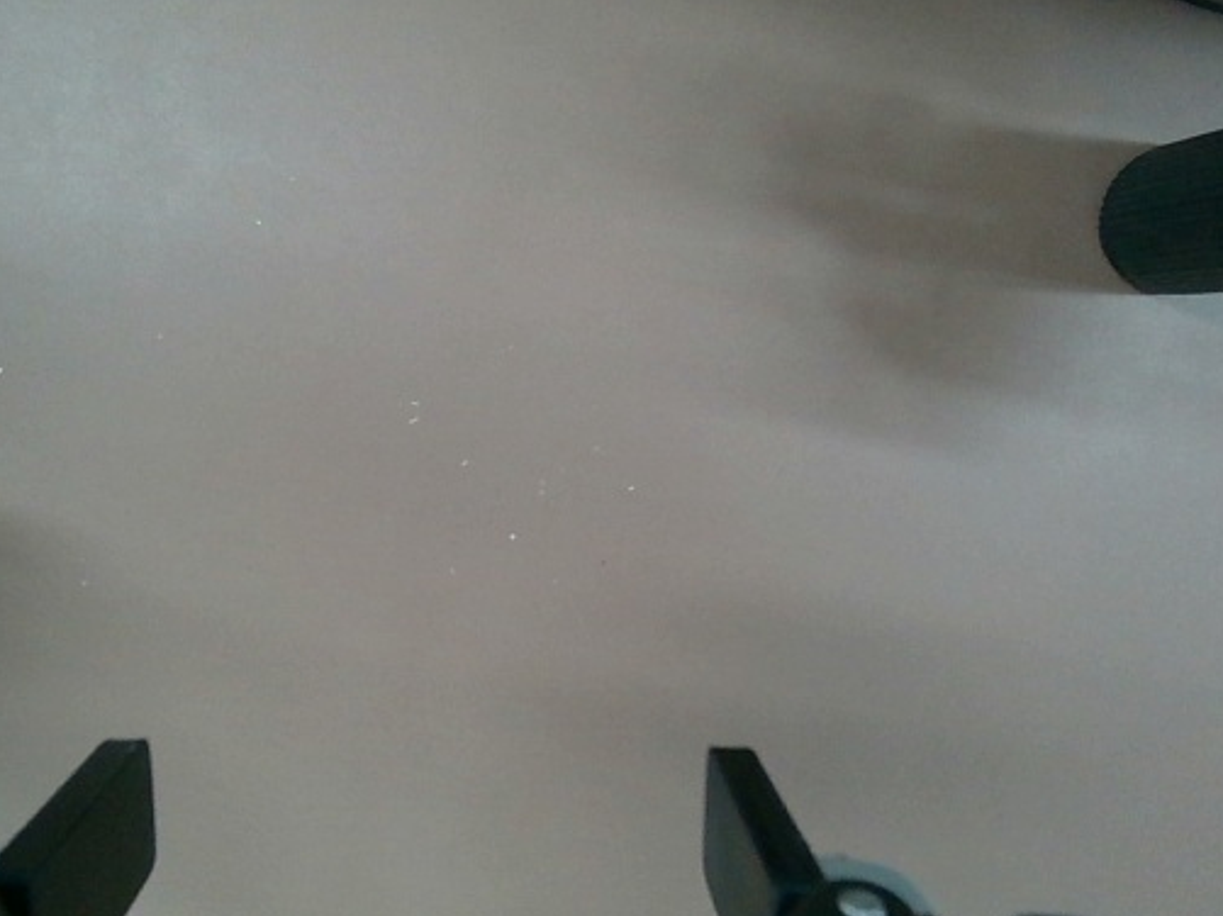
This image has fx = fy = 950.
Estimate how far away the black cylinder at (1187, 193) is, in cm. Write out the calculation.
Actual size ~ 8.8 cm
Opposite edges: (1187, 140), (1187, 291)
Apparent size = 291 - 140 = 151 px
Distance = focal length * actual size / apparent size = 950 * 8.8 / 151 = 55.4 cm
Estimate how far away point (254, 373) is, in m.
0.60
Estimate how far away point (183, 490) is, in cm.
60.9
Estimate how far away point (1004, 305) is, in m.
0.61
